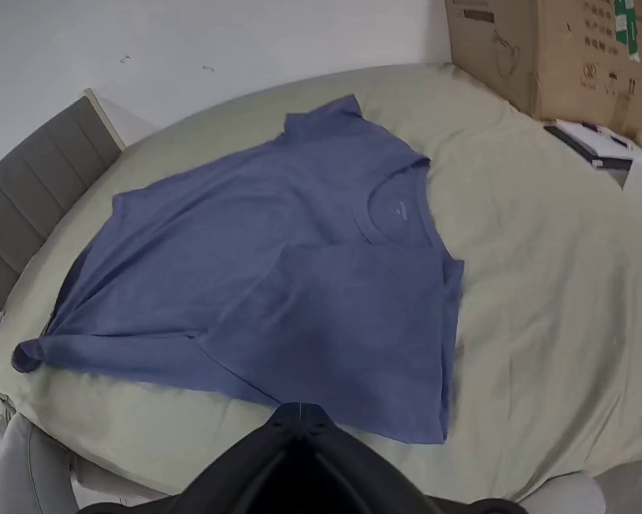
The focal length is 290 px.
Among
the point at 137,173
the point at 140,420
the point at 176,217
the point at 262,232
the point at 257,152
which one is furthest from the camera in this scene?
the point at 137,173

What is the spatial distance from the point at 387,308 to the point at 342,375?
2.73 inches

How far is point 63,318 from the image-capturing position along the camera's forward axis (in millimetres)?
334

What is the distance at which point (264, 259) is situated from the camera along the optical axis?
319 millimetres

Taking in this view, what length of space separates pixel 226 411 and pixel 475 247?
11.35 inches

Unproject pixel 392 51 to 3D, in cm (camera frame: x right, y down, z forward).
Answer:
(27.8, -76.9, 88.2)

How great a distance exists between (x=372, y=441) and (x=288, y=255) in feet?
0.652

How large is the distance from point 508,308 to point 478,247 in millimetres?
75

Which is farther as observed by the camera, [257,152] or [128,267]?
[257,152]

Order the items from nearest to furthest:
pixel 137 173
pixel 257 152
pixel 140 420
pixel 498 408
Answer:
1. pixel 498 408
2. pixel 140 420
3. pixel 257 152
4. pixel 137 173

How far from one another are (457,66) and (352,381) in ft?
3.651

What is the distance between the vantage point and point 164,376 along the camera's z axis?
0.779 feet

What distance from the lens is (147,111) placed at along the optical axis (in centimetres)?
104.1

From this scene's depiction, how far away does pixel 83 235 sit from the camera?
21.82 inches

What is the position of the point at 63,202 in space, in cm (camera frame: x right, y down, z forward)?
(-97.3, -24.4, 78.6)

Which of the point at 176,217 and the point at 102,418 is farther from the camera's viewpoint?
the point at 176,217

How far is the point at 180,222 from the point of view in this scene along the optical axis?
1.407 feet

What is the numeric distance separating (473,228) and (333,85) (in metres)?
0.722

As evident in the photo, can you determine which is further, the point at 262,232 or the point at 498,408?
the point at 262,232

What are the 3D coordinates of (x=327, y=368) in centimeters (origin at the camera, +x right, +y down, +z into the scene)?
(0.6, 8.7, 21.1)

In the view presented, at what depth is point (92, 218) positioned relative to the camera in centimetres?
60.9

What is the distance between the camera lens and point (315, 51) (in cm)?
90.0

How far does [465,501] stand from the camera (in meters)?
0.132
